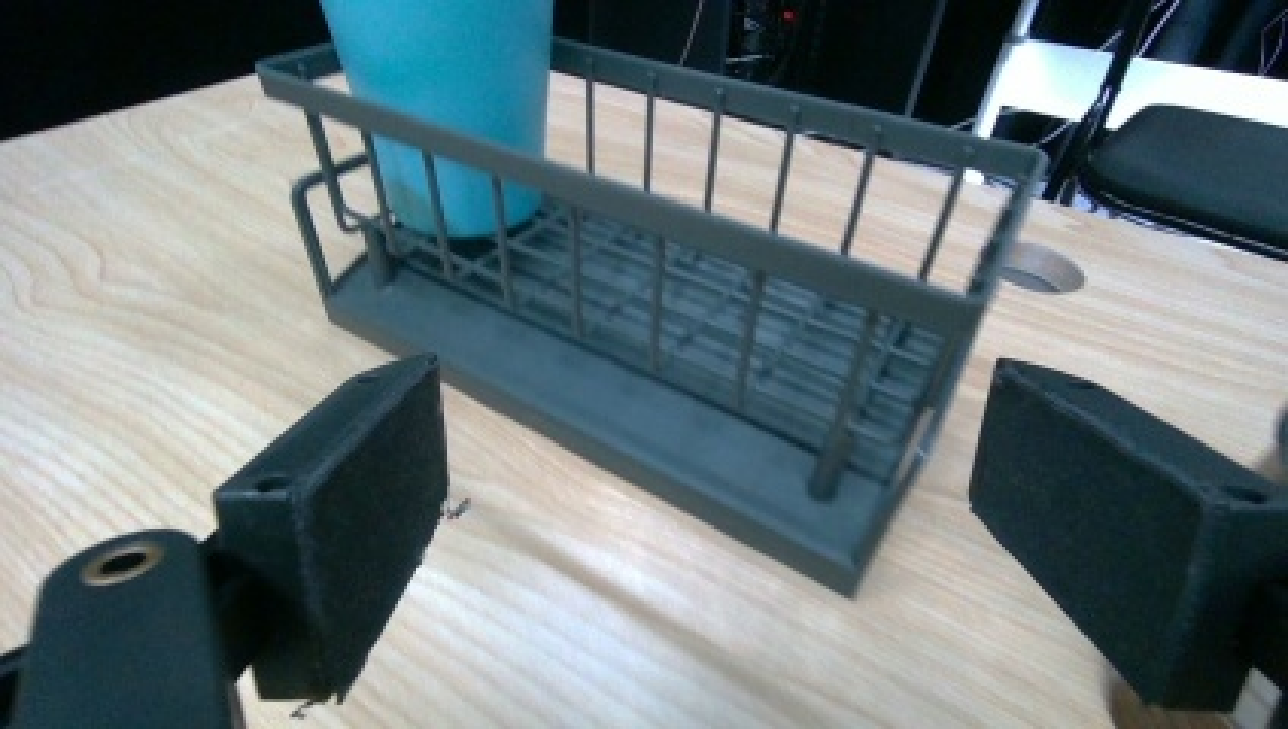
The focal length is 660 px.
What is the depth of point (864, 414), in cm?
20.8
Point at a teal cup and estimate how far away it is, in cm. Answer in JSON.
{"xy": [445, 59], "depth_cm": 19.6}
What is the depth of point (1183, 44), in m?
1.51
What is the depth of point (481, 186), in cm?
22.9
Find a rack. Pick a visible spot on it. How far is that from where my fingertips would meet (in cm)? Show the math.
Where the fingertips would meet: pixel (695, 402), depth ≈ 11.2 cm
Rack: pixel (627, 350), depth ≈ 23.2 cm
Ahead = object depth - fingertip depth = 23.2 - 11.2 = 12.0 cm
Right of the fingertips ≈ -1.4 cm
Down from the fingertips ≈ -1.1 cm
Total distance = √(ahead² + right² + down²) = √(12.0² + (-1.4)² + (-1.1)²) = 12.1 cm
